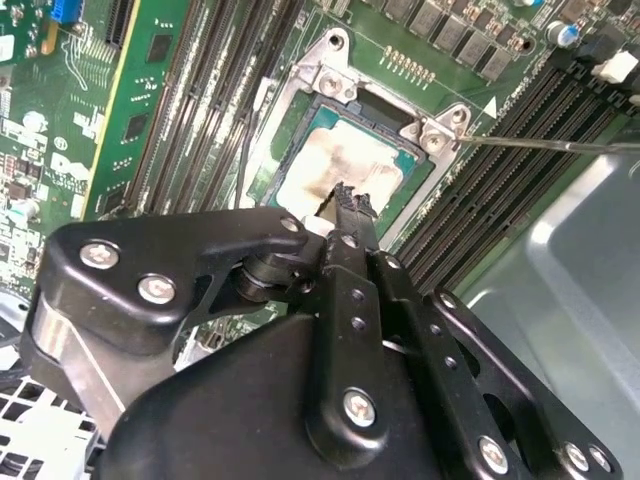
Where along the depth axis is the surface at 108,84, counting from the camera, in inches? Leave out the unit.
5.9
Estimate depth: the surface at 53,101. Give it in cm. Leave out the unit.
15.4
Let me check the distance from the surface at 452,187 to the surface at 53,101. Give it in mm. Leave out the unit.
166
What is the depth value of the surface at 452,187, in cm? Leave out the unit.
17.2
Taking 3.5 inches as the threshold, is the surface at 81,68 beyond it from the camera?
yes
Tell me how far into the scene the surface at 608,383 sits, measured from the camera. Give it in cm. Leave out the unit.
12.9
